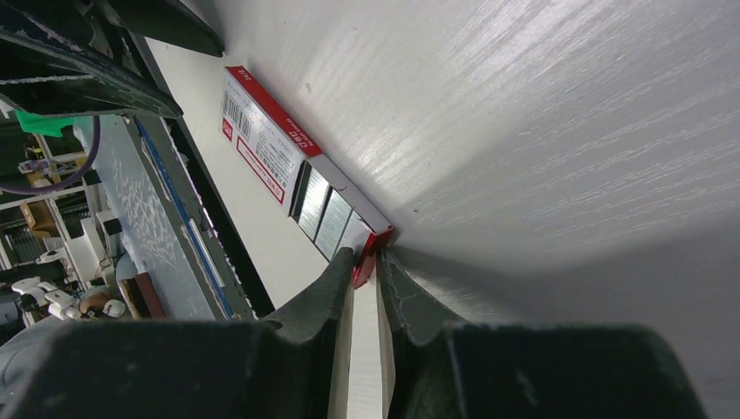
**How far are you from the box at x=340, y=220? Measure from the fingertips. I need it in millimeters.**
16 mm.

